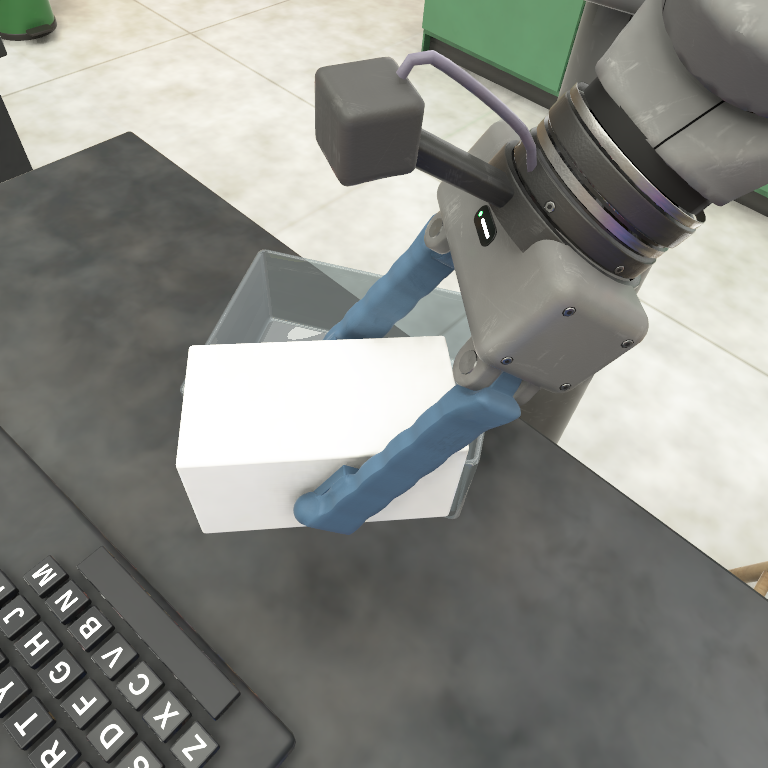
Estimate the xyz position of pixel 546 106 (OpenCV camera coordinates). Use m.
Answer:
(0.621, -1.060, 2.387)

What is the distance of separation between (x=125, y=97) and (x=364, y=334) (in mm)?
2357

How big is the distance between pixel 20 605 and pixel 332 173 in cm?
186.8

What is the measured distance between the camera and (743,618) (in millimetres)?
420

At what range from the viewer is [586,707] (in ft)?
1.249

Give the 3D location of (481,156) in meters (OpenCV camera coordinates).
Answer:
(0.038, -0.088, 0.242)

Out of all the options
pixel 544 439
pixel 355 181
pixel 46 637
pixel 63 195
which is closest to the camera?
pixel 355 181

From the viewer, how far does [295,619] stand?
1.317 feet

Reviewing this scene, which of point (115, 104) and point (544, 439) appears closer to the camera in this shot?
point (544, 439)

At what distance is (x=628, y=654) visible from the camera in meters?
0.401

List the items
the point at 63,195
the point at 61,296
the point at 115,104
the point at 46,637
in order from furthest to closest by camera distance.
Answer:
the point at 115,104 > the point at 63,195 > the point at 61,296 > the point at 46,637

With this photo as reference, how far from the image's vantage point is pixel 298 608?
1.331ft

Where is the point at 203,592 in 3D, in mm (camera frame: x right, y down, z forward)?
(-118, 136, 408)

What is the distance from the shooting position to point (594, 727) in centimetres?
37.4

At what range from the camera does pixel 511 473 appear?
0.477m

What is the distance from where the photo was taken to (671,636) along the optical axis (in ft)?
1.345

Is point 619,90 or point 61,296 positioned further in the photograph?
point 61,296

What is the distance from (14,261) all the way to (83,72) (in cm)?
218.8

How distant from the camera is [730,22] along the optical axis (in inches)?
5.88

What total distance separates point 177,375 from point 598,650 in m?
0.373

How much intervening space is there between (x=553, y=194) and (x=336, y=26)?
2.925m

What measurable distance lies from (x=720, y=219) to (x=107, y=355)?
207.2 centimetres

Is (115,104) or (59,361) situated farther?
(115,104)
